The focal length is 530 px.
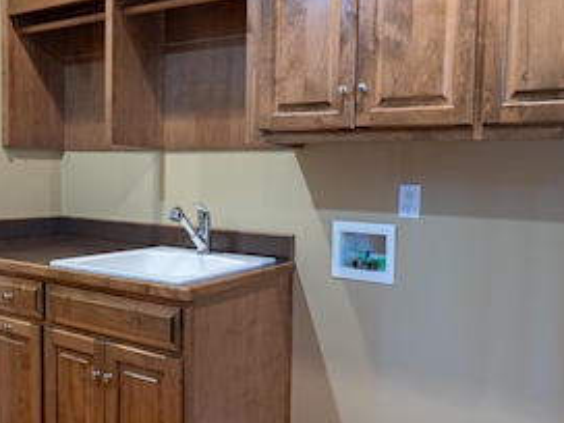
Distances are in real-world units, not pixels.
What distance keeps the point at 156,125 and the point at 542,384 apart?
1.86m

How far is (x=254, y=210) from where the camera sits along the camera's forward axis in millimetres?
2229

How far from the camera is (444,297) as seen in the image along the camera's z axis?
1.82 metres

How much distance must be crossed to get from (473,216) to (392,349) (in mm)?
580

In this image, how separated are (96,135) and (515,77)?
2065mm

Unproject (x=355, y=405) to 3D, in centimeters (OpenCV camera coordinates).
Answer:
(29, 75, 202)

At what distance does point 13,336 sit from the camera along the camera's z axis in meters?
2.11

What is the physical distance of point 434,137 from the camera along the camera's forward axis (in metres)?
1.51

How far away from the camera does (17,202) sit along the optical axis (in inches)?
108

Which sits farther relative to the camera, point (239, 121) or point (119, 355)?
point (239, 121)

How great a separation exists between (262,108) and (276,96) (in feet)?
0.23

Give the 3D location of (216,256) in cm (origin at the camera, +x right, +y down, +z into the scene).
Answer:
(-26, 19, 222)

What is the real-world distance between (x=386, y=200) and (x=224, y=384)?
859 millimetres

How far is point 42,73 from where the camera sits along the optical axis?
2.78 meters

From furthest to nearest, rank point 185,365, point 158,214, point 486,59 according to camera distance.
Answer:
point 158,214, point 185,365, point 486,59

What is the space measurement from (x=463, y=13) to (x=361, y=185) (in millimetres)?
730

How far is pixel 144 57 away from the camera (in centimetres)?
237

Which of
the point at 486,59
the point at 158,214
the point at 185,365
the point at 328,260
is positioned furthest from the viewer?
the point at 158,214

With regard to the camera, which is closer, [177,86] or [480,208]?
[480,208]

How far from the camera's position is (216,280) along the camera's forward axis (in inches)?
68.9

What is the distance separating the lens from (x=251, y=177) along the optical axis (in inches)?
87.6

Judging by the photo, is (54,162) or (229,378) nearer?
(229,378)

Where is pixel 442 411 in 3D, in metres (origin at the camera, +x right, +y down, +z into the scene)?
(0.58, 0.72, 1.84)
